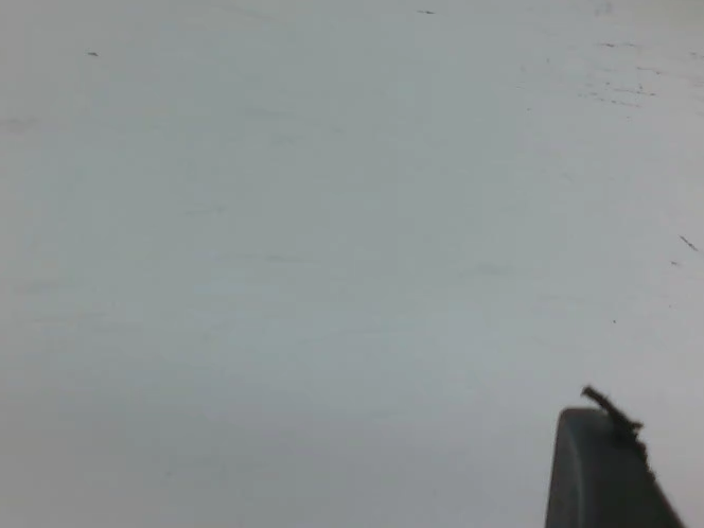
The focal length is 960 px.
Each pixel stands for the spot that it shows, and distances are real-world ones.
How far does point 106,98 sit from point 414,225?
116mm

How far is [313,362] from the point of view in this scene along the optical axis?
26.0cm

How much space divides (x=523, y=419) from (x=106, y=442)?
10.8cm

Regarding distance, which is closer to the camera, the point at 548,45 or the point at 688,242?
the point at 688,242

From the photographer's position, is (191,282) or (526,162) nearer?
(191,282)

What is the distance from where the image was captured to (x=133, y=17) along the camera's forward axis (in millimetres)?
367

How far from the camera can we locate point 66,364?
247 millimetres

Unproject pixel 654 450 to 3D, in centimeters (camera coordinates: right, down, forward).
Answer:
(8.0, 4.9, 25.8)

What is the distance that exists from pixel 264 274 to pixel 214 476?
70 mm

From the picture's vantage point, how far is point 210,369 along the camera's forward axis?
253mm

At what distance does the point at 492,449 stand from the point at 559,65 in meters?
0.198

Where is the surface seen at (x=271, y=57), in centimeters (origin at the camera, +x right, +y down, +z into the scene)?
(-3.1, -7.9, 36.2)

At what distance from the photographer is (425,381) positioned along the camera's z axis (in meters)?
0.261

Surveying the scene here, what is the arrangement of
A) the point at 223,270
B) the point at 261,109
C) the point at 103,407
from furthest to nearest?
the point at 261,109 > the point at 223,270 > the point at 103,407

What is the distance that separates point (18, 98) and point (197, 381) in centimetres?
13.4

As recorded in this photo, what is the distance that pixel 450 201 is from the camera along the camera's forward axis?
317 mm

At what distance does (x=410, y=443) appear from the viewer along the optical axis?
0.247 m

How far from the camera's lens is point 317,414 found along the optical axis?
0.815 ft

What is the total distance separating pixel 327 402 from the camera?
9.90 inches

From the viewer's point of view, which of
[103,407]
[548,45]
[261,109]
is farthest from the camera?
[548,45]

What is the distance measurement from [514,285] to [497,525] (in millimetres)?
84

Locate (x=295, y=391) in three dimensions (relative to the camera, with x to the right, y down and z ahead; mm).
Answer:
(-15, 34, 252)

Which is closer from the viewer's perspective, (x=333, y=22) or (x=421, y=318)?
(x=421, y=318)
